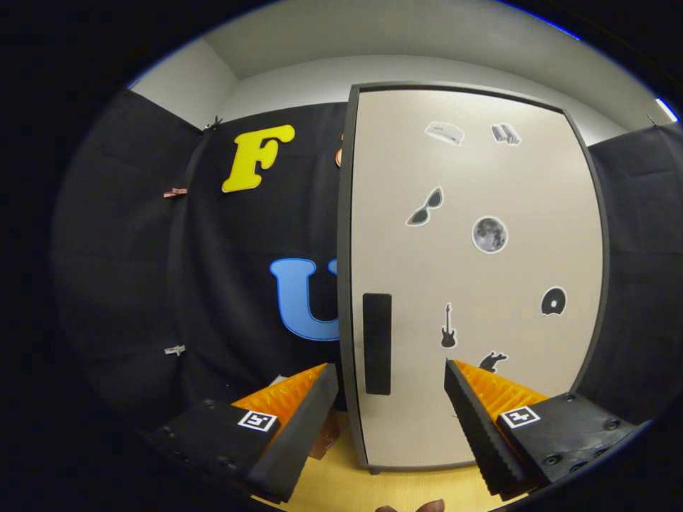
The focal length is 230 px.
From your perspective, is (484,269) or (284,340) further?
(284,340)

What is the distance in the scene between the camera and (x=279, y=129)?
81.6cm

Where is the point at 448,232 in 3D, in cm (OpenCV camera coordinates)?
(11.8, -3.2, 23.9)

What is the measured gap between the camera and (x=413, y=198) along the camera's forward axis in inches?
9.90

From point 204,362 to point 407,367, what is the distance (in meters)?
0.949

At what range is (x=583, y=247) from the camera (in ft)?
0.600

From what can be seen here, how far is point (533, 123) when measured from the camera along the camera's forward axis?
20.2 cm

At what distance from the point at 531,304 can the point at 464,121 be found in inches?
11.49

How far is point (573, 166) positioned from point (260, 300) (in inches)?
36.27

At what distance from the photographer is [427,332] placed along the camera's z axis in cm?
24.3

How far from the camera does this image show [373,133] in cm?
26.9

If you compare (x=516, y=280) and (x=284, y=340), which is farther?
(x=284, y=340)

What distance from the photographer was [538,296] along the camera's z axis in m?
0.204

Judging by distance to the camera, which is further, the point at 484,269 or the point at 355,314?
the point at 355,314

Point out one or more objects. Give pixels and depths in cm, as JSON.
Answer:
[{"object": "closed cabinet door", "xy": [470, 277], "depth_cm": 23.1}]

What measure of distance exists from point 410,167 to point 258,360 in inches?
34.50

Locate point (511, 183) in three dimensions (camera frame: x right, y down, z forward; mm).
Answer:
(201, -108, 217)

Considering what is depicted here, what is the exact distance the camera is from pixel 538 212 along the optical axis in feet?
0.676
